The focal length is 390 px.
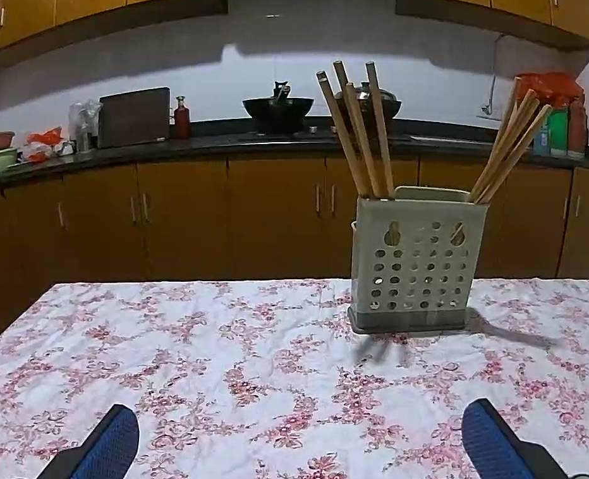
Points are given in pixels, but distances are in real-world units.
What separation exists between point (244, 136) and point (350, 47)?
2.519ft

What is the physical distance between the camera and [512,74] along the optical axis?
1904 millimetres

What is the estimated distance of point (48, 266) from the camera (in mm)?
1610

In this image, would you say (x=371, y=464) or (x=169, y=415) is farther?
(x=169, y=415)

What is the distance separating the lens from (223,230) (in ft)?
5.178

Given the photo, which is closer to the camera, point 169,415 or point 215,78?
point 169,415

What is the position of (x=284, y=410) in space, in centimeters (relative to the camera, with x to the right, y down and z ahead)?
(-0.9, 13.3, 28.5)

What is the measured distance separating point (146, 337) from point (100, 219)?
4.475 feet

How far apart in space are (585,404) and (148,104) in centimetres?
215.5

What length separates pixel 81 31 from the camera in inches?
65.56

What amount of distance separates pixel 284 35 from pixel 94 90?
110.1cm

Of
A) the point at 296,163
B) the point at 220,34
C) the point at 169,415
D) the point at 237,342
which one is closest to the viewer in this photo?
the point at 169,415

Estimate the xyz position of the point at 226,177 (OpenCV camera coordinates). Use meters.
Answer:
(-0.266, -0.247, 1.517)

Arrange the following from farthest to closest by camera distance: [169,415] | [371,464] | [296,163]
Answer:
1. [296,163]
2. [169,415]
3. [371,464]

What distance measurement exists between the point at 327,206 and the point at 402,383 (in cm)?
126.8

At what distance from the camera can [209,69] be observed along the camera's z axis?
1918 mm

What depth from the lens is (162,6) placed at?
1.582 metres

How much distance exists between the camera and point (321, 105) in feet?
6.484

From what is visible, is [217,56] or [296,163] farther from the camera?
[217,56]

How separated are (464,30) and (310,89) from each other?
3.176 ft

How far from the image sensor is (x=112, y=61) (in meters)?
1.884

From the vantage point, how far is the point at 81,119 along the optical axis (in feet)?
6.091

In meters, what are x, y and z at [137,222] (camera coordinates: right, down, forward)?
(-0.662, -0.085, 1.560)
